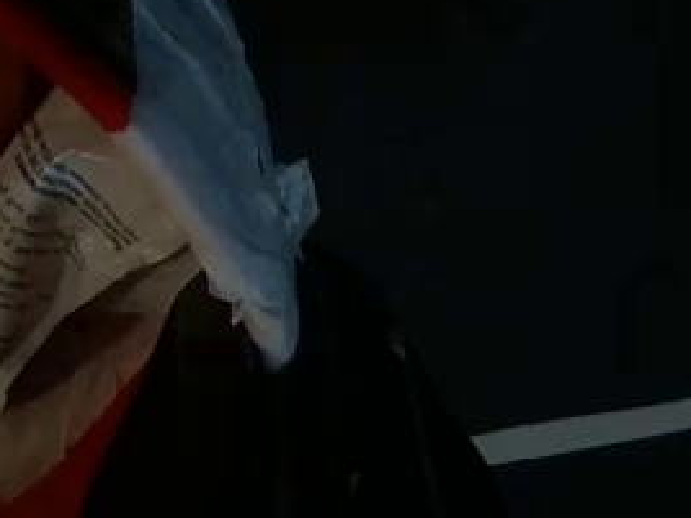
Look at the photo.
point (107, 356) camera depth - 15 centimeters
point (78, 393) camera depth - 15 centimeters
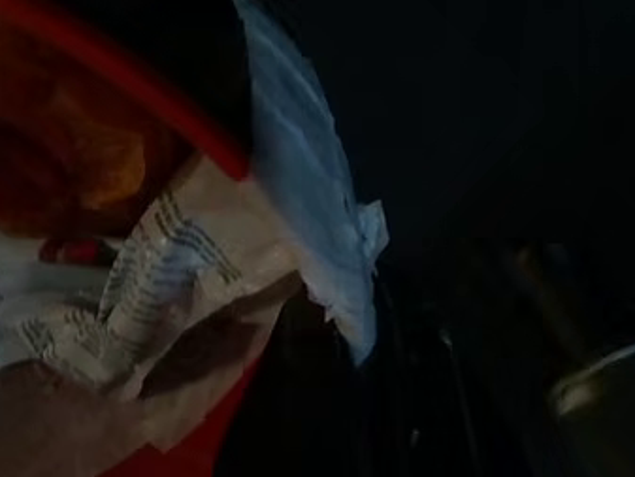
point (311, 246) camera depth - 7 centimeters
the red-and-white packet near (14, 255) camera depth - 14 centimeters
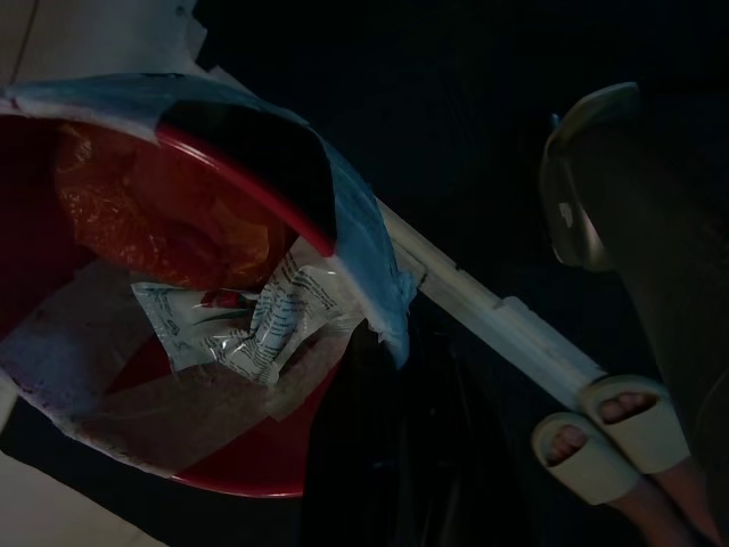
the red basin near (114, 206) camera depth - 14 centimeters
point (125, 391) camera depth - 16 centimeters
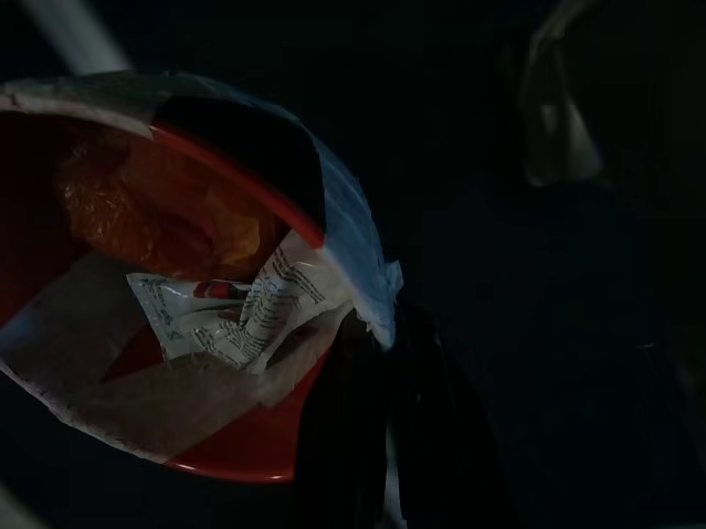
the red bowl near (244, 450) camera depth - 13 centimeters
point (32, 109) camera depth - 7 centimeters
